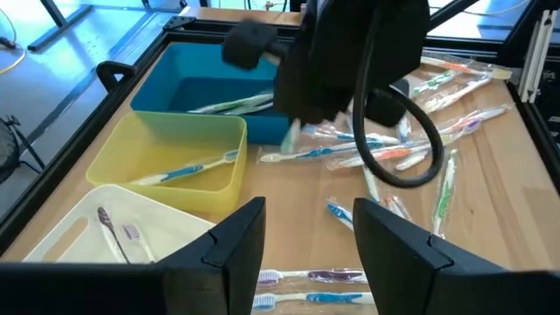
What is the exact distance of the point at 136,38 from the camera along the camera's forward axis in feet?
7.68

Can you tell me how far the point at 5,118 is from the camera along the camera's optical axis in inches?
69.82

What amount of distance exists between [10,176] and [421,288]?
1946 mm

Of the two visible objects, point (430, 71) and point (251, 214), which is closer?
point (251, 214)

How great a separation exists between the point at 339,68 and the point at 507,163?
399 millimetres

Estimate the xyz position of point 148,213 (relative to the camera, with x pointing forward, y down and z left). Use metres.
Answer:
(0.349, 0.066, 0.166)

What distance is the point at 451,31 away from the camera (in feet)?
2.03

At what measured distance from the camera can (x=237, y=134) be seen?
41.8cm

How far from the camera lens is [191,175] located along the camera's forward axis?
41.9cm

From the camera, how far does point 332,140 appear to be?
44.2 cm

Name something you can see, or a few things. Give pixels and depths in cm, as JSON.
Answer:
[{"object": "yellow bin", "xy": [167, 157], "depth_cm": 44.1}]

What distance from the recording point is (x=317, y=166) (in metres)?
0.43

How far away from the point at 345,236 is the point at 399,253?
0.982 ft

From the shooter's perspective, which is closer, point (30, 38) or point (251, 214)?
point (251, 214)

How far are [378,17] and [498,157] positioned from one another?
0.40m

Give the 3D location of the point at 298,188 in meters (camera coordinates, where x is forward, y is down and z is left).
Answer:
(0.404, 0.040, -0.023)

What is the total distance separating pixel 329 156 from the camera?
427mm

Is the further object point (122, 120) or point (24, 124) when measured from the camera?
point (24, 124)
